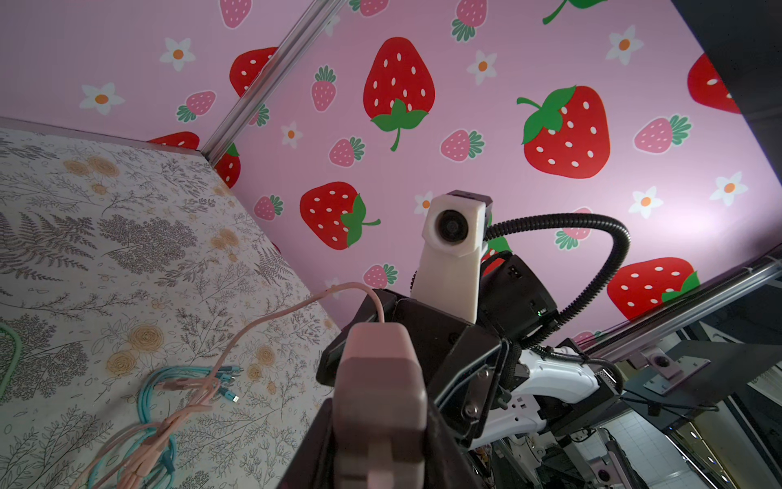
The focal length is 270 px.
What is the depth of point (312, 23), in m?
0.618
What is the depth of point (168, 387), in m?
0.345
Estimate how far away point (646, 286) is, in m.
0.606
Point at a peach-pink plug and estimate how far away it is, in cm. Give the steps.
Position in the image: (380, 380)
Endpoints: (332, 405), (428, 405)
Span in pixels = 428 - 332 = 96 px
Physical span ≈ 2.6 cm
Distance from the camera = focal length × physical span / span in pixels = 270 × 2.6 / 96 = 7.3 cm
